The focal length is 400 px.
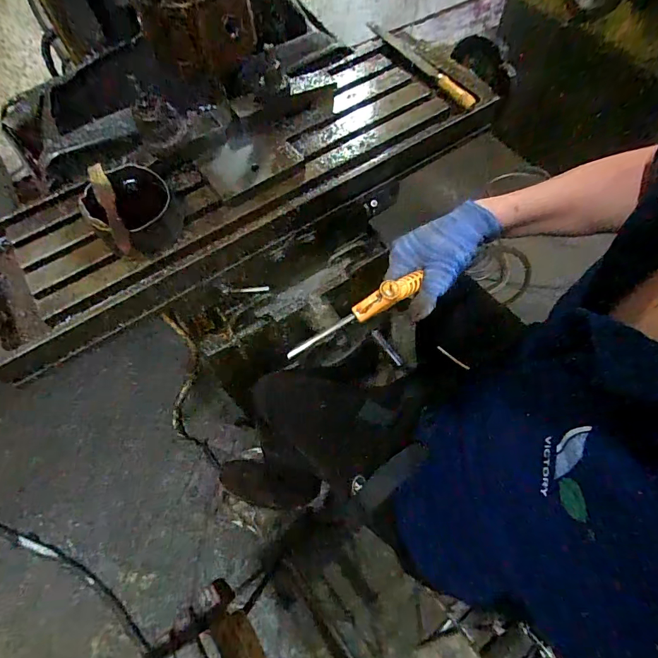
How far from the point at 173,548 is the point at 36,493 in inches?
18.79

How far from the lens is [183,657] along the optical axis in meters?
0.352

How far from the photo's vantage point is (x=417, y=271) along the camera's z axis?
1.383 ft

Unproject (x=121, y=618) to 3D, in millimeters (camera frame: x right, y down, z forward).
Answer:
(-561, 782, 1067)

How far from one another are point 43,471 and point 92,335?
3.385 feet

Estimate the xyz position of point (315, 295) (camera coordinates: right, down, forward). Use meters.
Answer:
(-0.024, -0.057, 0.699)

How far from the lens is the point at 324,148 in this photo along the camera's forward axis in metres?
0.615

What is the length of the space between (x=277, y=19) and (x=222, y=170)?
424 mm

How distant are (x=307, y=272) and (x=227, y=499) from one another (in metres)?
0.629

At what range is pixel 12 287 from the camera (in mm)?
549

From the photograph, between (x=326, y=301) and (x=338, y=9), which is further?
(x=338, y=9)

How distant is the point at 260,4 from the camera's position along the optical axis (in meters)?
0.750

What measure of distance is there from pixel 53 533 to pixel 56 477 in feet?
0.527

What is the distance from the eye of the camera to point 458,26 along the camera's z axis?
7.323 feet

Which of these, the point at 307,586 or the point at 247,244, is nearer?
the point at 247,244

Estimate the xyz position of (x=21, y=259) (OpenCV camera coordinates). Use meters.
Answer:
(-0.419, -0.094, 0.548)

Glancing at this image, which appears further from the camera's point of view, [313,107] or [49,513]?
[49,513]

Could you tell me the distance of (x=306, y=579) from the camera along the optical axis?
1.100 metres

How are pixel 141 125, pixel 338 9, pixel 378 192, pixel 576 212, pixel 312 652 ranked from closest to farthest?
pixel 576 212, pixel 141 125, pixel 378 192, pixel 312 652, pixel 338 9

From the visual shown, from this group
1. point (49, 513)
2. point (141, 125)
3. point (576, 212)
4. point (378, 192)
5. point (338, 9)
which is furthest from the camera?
point (338, 9)

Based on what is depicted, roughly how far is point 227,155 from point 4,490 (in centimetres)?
129.3

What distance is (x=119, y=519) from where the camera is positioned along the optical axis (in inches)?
45.99

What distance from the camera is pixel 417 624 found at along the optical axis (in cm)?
105.9
